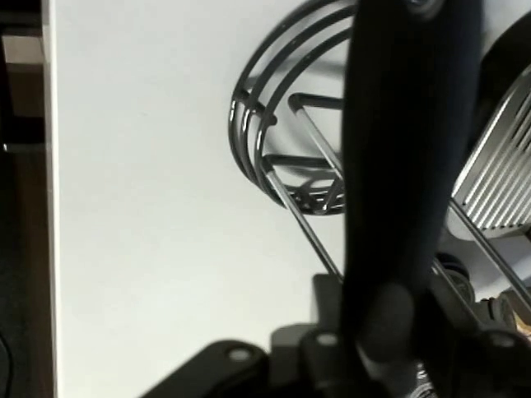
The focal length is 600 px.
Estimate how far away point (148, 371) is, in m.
0.566
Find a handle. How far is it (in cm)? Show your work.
Location: (414, 57)
Opposite edges: (380, 360), (420, 7)
Apparent size = sqrt((420 - 380)^2 + (360 - 7)^2) = 355 px
Physical size: about 8.6 cm
Depth = focal length * physical size / apparent size = 600 * 8.6 / 355 = 14.5 cm
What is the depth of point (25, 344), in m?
1.768
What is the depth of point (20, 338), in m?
1.742
